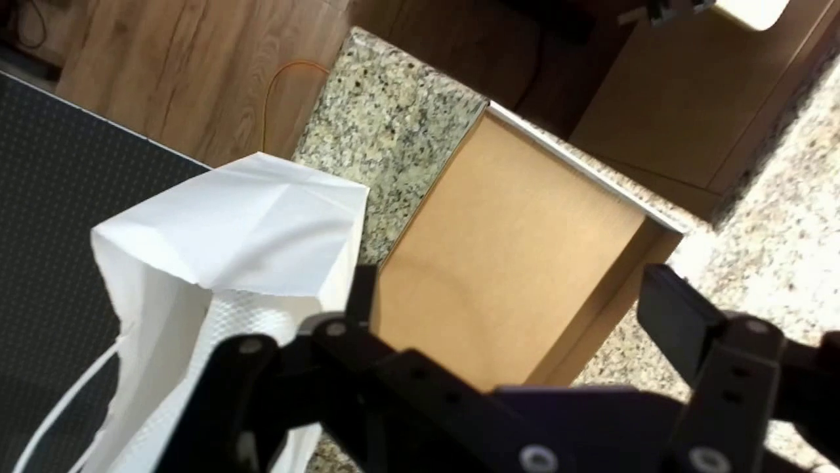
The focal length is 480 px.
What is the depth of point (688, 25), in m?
1.02
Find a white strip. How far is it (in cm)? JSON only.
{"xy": [503, 113], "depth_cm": 59.8}
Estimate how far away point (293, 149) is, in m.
1.38
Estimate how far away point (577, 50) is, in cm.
133.8
